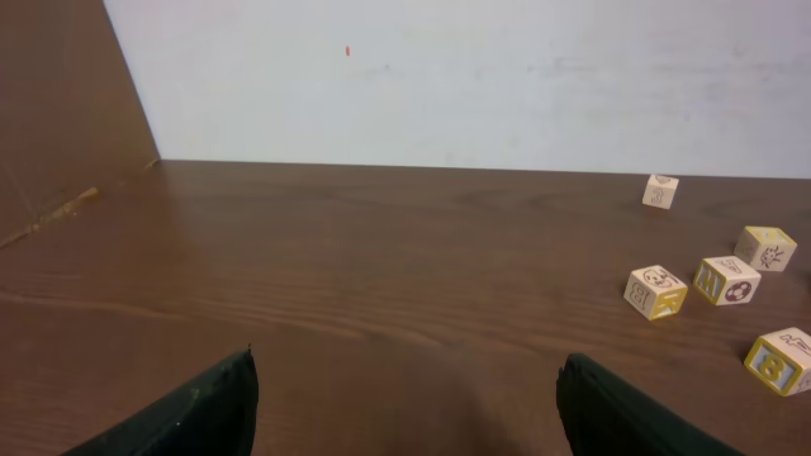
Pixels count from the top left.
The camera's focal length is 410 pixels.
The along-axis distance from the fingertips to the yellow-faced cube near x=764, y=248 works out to 25.1 cm.
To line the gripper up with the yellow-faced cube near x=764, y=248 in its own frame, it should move 32.1 cm to the right and 10.5 cm down.
